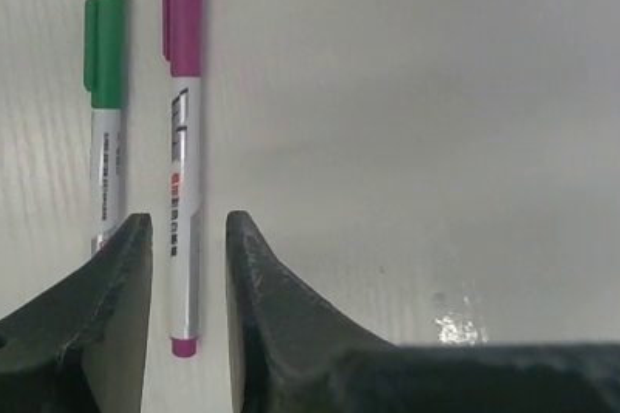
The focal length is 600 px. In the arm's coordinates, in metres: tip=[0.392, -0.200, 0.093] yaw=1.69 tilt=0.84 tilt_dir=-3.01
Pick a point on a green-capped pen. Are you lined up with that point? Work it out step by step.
Green-capped pen: at (107, 118)
Going straight down, the gripper lands at: (200, 194)
Offset right in the picture ≈ -0.032 m
Offset up in the picture ≈ 0.027 m
Picture right, in the arm's axes = (cos(yaw), sin(yaw)) = (cos(1.69), sin(1.69)) = (-0.119, 0.993)
Picture up, in the arm's axes = (-sin(yaw), cos(yaw)) = (-0.993, -0.119)
Move = offset right × picture right + offset up × picture up = -0.032 × (-0.119, 0.993) + 0.027 × (-0.993, -0.119) = (-0.023, -0.035) m
Target = tip + move = (0.392, -0.200) + (-0.023, -0.035) = (0.369, -0.235) m
Length of the move = √((-0.023)² + (-0.035)²) = 0.042 m
Lined up (within 0.02 m)? 0.042 ≥ 0.02, so no
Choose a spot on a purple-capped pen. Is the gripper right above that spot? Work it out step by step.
Purple-capped pen: at (181, 133)
Going straight down, the gripper lands at: (200, 194)
Offset right in the picture ≈ -0.006 m
Offset up in the picture ≈ 0.022 m
Picture right, in the arm's axes = (cos(yaw), sin(yaw)) = (cos(1.69), sin(1.69)) = (-0.119, 0.993)
Picture up, in the arm's axes = (-sin(yaw), cos(yaw)) = (-0.993, -0.119)
Move = offset right × picture right + offset up × picture up = -0.006 × (-0.119, 0.993) + 0.022 × (-0.993, -0.119) = (-0.021, -0.009) m
Target = tip + move = (0.392, -0.200) + (-0.021, -0.009) = (0.371, -0.209) m
Length of the move = √((-0.021)² + (-0.009)²) = 0.023 m
Lined up (within 0.02 m)? 0.023 ≥ 0.02, so no
